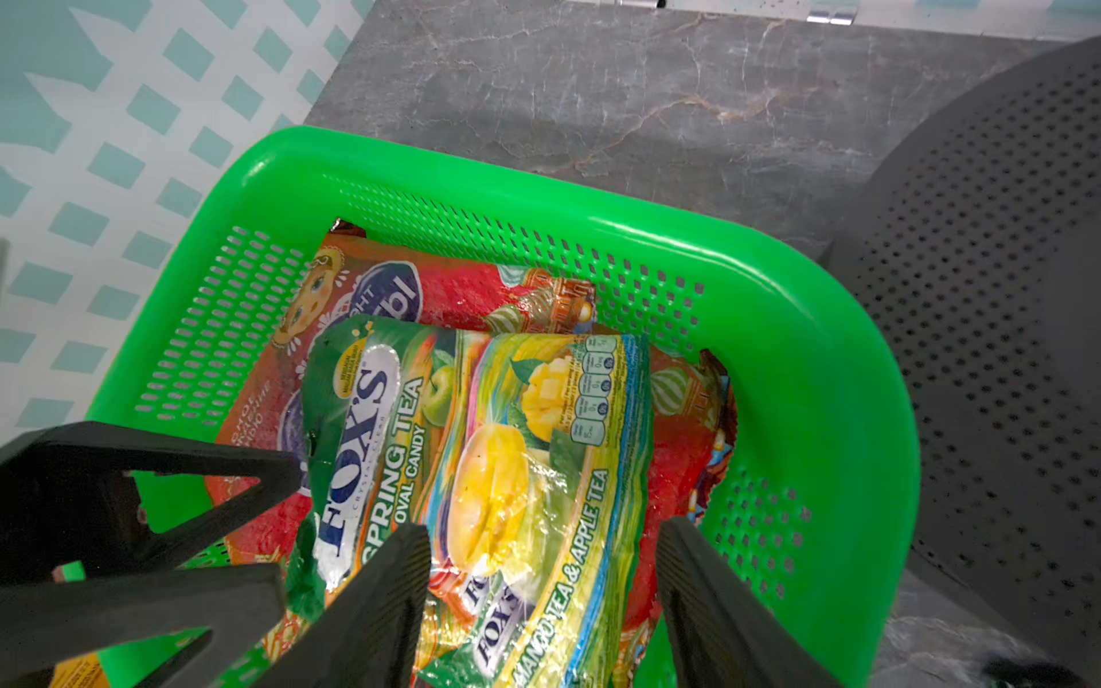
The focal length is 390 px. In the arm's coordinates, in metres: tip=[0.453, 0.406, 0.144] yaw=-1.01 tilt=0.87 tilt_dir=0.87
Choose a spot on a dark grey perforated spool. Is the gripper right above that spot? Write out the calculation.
Dark grey perforated spool: pixel (965, 256)
Going straight down, the gripper lands at: (590, 533)
Gap right in the image ≈ 0.132 m
Gap up in the image ≈ 0.086 m
Image right, in the arm's axes = (cos(yaw), sin(yaw)) = (cos(-1.01), sin(-1.01)) = (0.532, -0.847)
Image up, in the arm's axes = (-sin(yaw), cos(yaw)) = (0.847, 0.532)
Move = gap right × image right + gap up × image up = 0.132 × (0.532, -0.847) + 0.086 × (0.847, 0.532) = (0.143, -0.066) m
Target = tip + move = (0.453, 0.406) + (0.143, -0.066) = (0.596, 0.340) m
Length of the move = √(0.143² + (-0.066)²) = 0.157 m
Lined up (within 0.02 m)? 0.157 ≥ 0.02, so no
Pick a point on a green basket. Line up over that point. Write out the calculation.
Green basket: pixel (808, 524)
Going straight down, the gripper lands at: (590, 533)
Gap right in the image ≈ 0.068 m
Gap up in the image ≈ 0.006 m
Image right, in the arm's axes = (cos(yaw), sin(yaw)) = (cos(-1.01), sin(-1.01)) = (0.532, -0.847)
Image up, in the arm's axes = (-sin(yaw), cos(yaw)) = (0.847, 0.532)
Move = gap right × image right + gap up × image up = 0.068 × (0.532, -0.847) + 0.006 × (0.847, 0.532) = (0.041, -0.054) m
Target = tip + move = (0.453, 0.406) + (0.041, -0.054) = (0.494, 0.352) m
Length of the move = √(0.041² + (-0.054)²) = 0.068 m
Lined up before moving (within 0.02 m)? 0.068 ≥ 0.02, so no
